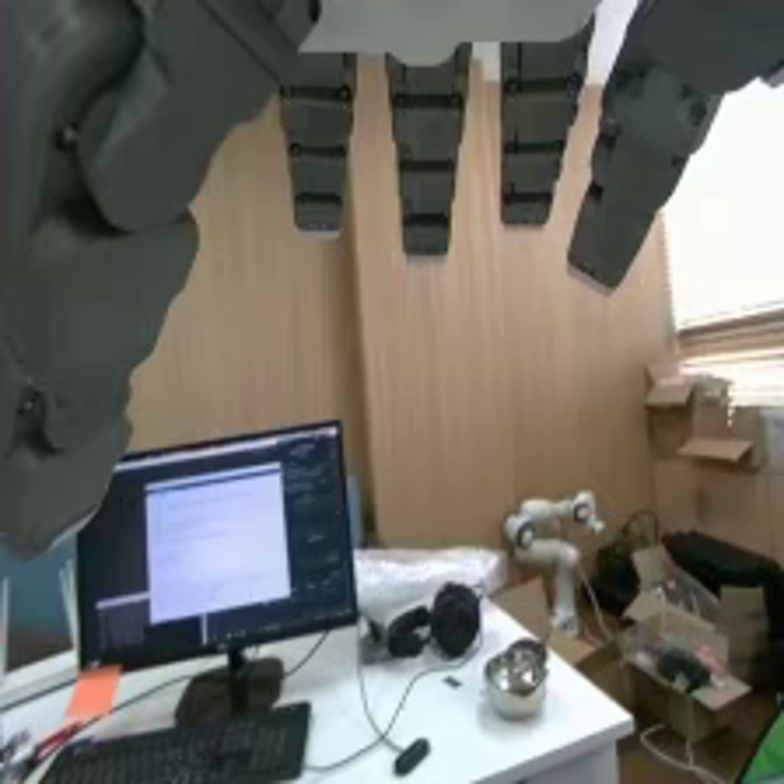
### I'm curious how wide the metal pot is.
3.8 inches

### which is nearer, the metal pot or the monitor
The metal pot

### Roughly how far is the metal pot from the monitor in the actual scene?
23.7 inches

